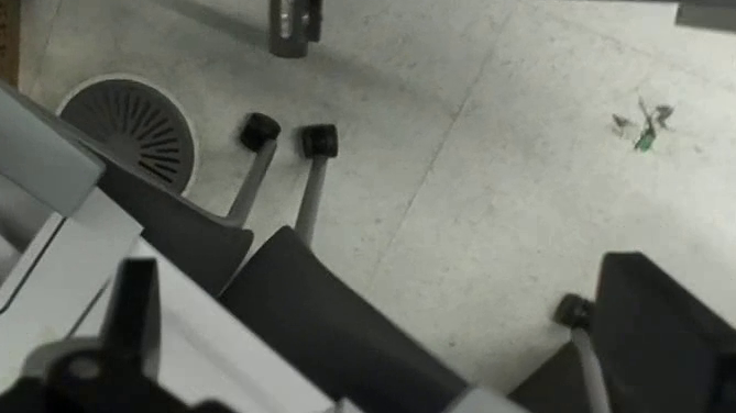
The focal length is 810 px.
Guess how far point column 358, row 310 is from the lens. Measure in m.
0.781 meters from the camera.
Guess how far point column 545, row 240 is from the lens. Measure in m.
1.272 meters from the camera.
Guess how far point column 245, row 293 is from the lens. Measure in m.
0.796 meters from the camera.
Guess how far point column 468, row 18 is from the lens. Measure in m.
1.164 meters from the camera.
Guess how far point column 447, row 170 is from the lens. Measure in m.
1.234 meters from the camera.
